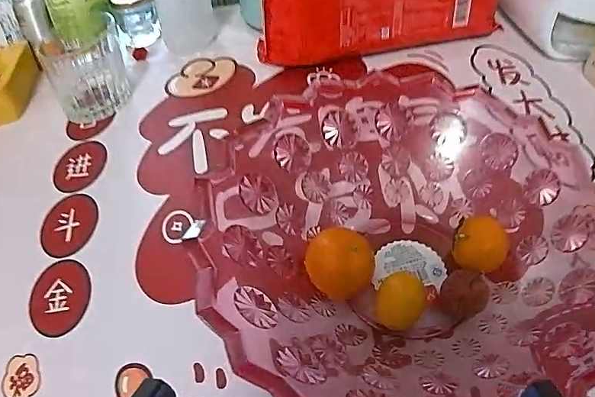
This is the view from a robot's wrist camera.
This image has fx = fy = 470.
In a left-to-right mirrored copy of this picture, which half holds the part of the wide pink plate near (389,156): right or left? Left
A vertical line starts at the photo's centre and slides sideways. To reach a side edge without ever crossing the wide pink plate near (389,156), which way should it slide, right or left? Left
